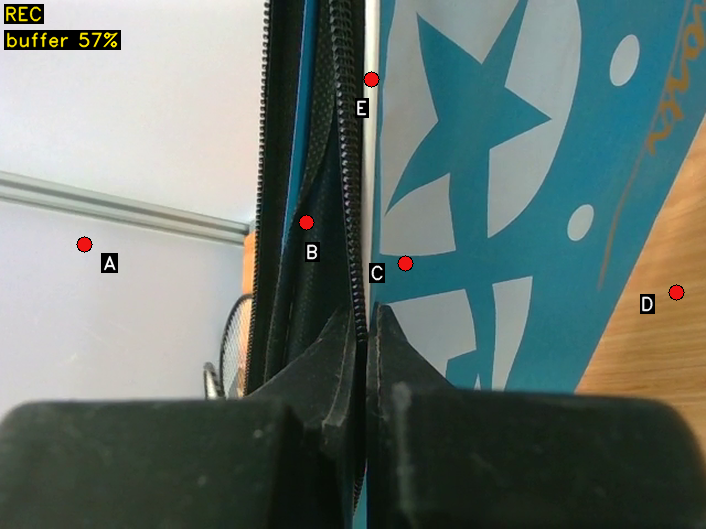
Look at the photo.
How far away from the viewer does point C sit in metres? Approx. 0.143 meters
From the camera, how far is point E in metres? Approx. 0.105 meters
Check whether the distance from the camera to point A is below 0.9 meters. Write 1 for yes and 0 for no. 1
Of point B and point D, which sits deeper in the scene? Point D
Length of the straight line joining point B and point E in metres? Approx. 0.038 meters
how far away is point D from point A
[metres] Approx. 0.707 meters
